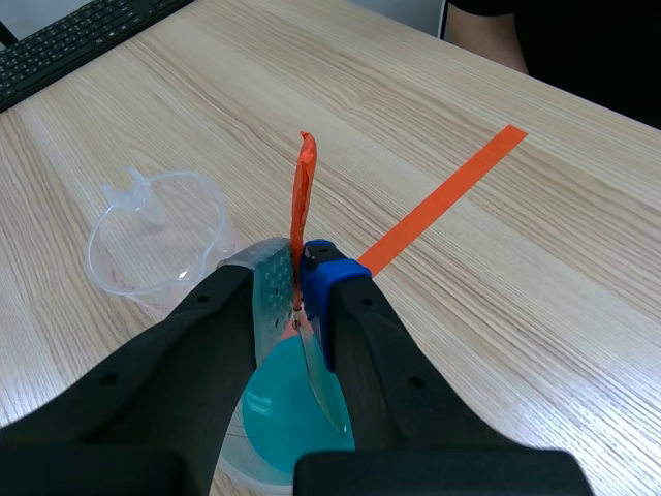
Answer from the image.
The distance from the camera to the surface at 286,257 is 12.5 centimeters.
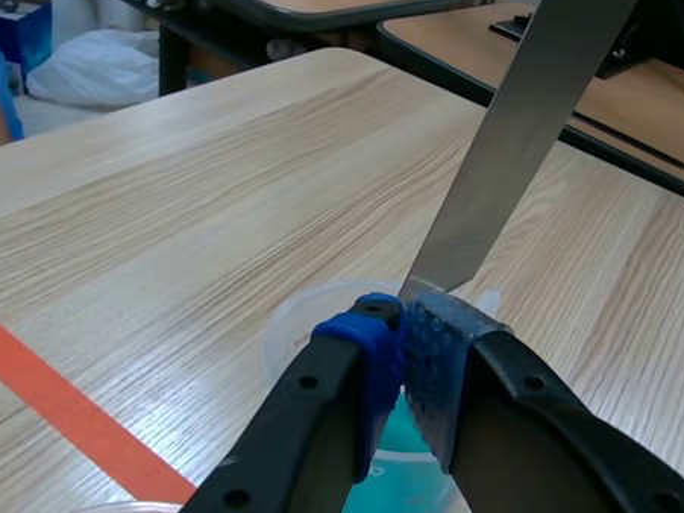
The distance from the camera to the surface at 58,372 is 28.8 centimeters.
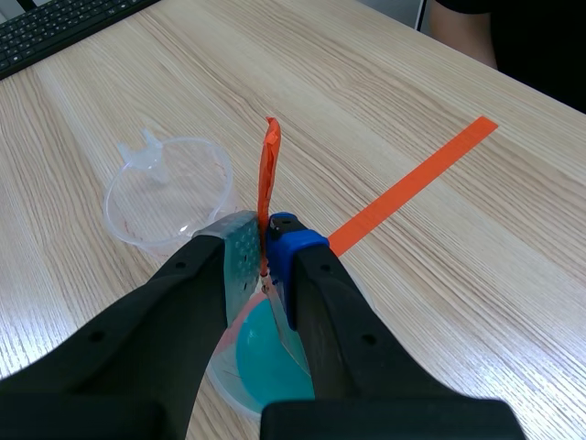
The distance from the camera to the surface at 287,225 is 11.7 centimeters.
